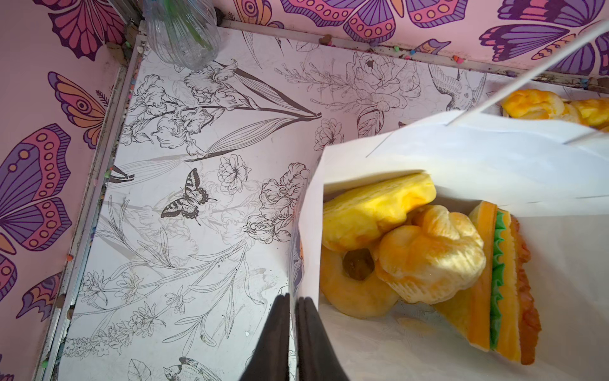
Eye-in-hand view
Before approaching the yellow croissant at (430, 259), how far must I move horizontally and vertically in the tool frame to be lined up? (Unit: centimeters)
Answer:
Right by 10 cm; down by 3 cm.
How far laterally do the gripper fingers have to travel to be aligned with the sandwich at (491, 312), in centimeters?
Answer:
Right by 15 cm.
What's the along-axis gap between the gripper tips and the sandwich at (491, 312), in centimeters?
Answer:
5 cm.
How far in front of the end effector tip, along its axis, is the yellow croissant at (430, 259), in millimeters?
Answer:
54 mm.
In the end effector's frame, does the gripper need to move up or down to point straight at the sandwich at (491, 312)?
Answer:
Down.
